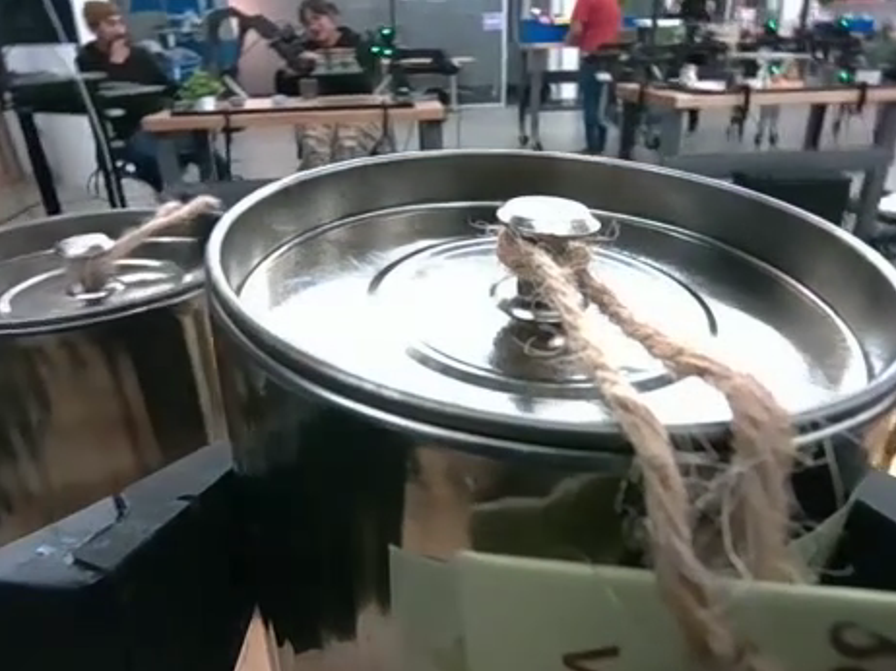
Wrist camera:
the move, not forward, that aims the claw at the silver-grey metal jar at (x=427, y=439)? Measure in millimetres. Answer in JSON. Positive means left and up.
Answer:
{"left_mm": 12, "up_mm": 28}
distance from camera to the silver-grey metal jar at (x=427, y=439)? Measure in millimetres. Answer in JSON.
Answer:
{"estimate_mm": 59}
